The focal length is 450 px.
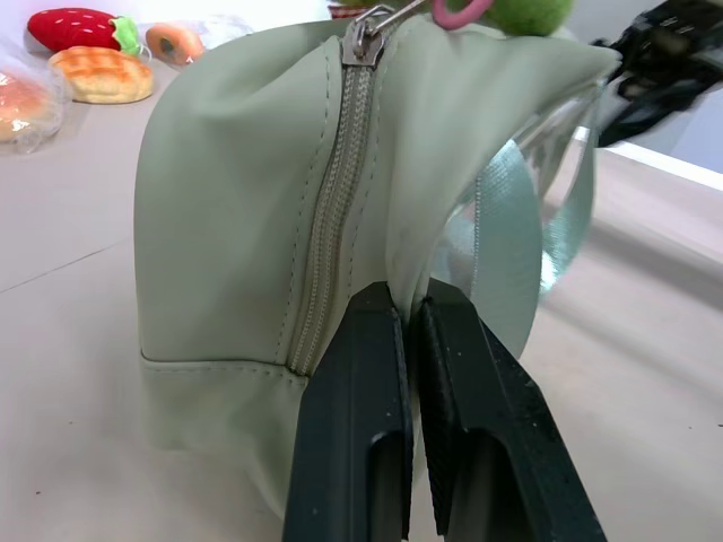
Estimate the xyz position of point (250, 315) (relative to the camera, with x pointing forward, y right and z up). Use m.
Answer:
(0.119, -0.030, -0.012)

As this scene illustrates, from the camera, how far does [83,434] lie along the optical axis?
17.7cm

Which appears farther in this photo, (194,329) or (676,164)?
(676,164)

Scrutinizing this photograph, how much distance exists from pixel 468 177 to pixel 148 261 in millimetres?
86

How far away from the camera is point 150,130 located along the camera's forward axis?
114mm

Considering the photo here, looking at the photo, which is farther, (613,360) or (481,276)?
(613,360)

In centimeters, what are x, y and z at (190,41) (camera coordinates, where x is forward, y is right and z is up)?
(55.7, -22.0, 29.3)

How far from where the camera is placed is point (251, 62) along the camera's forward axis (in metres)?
0.112

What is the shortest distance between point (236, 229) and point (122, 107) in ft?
1.361

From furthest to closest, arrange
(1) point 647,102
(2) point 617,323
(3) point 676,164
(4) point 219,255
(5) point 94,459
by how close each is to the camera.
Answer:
(3) point 676,164 → (2) point 617,323 → (1) point 647,102 → (5) point 94,459 → (4) point 219,255

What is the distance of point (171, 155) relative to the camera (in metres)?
0.111

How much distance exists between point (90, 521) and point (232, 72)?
0.515 ft

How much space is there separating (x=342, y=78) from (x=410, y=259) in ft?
0.150

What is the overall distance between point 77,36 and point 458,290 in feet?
1.889

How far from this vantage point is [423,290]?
0.282ft

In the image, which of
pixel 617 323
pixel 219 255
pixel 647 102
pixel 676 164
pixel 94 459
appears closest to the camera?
pixel 219 255

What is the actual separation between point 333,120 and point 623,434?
8.62 inches

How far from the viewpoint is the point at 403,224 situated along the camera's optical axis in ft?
0.291

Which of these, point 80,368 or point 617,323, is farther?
point 617,323

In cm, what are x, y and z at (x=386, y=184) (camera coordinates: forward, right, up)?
(10.0, 0.5, 2.0)

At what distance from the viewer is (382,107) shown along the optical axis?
0.099m

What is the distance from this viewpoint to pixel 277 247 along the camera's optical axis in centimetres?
11.2

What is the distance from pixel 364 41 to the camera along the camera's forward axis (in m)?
0.100
